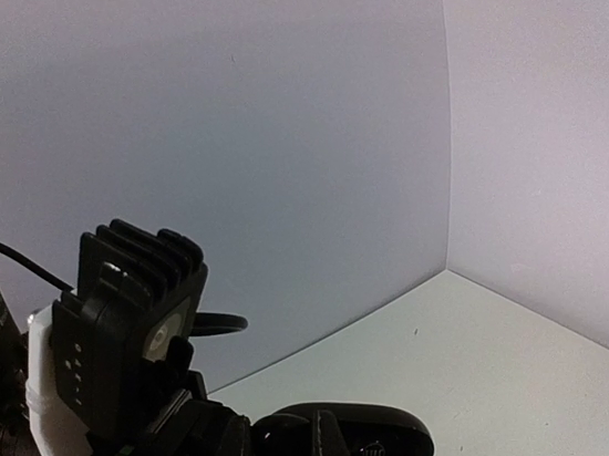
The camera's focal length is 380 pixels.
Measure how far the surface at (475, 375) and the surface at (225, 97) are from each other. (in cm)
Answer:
50.8 centimetres
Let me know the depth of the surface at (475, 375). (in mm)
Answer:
495 millimetres
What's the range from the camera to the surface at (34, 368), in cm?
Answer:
7.5 centimetres
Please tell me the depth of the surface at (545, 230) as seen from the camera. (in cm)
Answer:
56.2 centimetres
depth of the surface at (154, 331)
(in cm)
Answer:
7.7 centimetres
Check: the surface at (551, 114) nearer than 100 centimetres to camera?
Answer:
yes
